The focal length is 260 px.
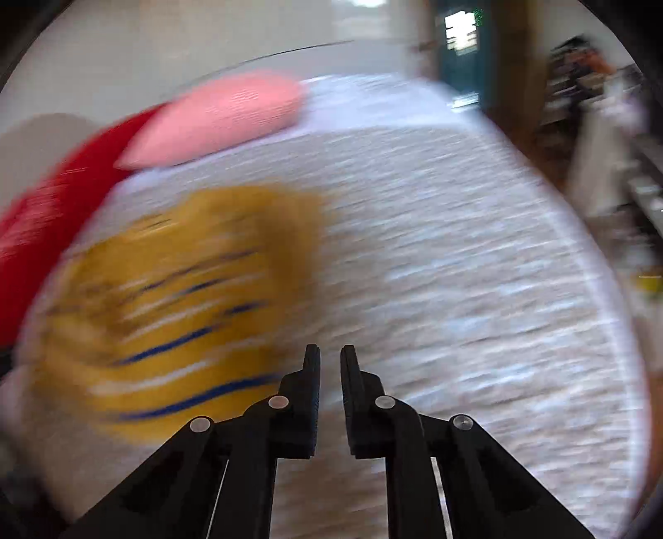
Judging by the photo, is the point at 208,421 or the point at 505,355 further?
the point at 505,355

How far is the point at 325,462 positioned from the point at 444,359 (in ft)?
0.274

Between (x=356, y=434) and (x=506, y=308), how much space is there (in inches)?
5.26

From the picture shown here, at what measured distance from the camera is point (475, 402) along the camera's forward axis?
10.8 cm

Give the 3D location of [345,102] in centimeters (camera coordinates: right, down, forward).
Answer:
(4.6, -45.0, 51.2)

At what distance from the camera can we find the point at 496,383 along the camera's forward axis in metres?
0.111

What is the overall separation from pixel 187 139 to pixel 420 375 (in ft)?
1.722

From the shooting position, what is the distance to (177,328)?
0.493 ft

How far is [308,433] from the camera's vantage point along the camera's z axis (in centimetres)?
6.6

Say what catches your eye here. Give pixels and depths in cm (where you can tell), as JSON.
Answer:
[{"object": "shirt", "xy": [178, 299]}, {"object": "bedspread", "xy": [456, 270], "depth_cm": 16.2}]

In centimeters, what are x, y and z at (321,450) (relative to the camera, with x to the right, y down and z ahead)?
(-0.3, 8.2, 10.7)

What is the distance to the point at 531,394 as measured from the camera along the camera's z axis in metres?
0.101

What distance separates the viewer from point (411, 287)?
0.523 feet

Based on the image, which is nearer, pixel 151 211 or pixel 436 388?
pixel 436 388

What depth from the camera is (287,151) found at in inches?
12.95

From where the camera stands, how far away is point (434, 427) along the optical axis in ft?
0.216

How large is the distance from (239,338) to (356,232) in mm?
120

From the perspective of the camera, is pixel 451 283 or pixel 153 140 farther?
pixel 153 140
